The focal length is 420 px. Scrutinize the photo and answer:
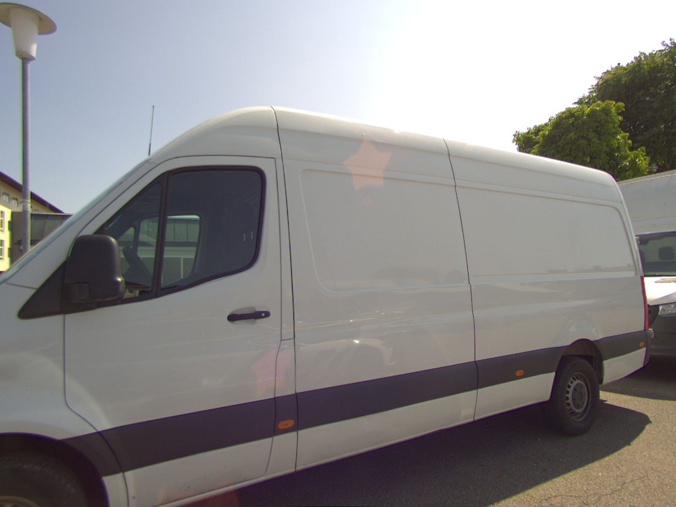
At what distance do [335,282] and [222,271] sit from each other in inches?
27.9

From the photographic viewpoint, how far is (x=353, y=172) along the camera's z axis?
2.91 m

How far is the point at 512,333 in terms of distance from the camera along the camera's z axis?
3430 mm

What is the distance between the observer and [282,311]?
2433 millimetres

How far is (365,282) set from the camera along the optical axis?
2.77 metres

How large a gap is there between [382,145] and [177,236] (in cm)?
162

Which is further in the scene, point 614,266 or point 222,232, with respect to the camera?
point 614,266

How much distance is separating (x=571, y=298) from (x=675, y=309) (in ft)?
9.08

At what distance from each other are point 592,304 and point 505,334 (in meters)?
1.37

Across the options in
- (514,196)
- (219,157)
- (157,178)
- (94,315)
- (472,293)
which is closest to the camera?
(94,315)

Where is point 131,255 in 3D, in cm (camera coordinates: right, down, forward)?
(-108, 1, 217)

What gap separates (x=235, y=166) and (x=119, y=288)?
0.91 m

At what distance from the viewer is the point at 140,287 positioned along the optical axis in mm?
2103

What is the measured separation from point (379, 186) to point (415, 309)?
2.92ft

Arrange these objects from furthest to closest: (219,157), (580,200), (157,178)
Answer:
1. (580,200)
2. (219,157)
3. (157,178)

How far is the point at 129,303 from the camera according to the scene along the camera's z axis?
2147 millimetres

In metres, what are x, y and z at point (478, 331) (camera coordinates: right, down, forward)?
(1.10, 0.59, 3.26)

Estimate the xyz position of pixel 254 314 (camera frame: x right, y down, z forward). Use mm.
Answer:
(-475, 336, 2360)

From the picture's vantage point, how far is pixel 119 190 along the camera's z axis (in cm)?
222

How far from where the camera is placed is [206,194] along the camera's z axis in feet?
8.05

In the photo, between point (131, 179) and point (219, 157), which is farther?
point (219, 157)

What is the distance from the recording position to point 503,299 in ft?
11.3

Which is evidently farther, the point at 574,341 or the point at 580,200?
the point at 580,200
